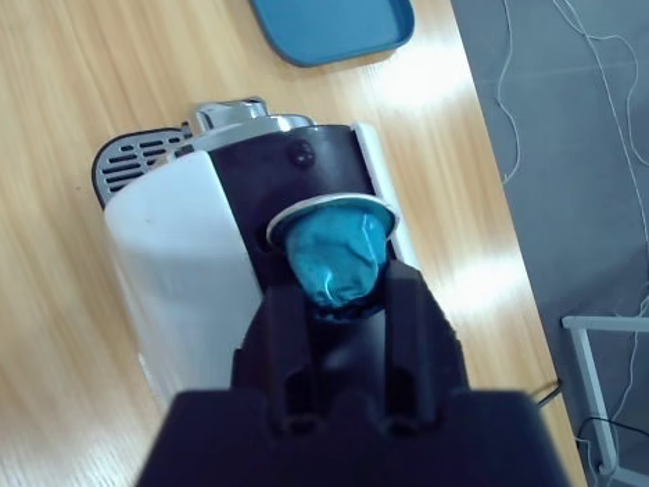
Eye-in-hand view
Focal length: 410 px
Query: The point at column 243, row 219 is less than 5 cm from camera, true?
Result: No
Query: Which is the far one, the point at column 287, row 86 or the point at column 556, row 77?
Result: The point at column 556, row 77
Query: depth of the point at column 470, row 4
(in cm) Round it.
Result: 164 cm
Query: Can you tell how far the point at column 554, row 70 is from the camera? (in cm) Round it.
Result: 184 cm
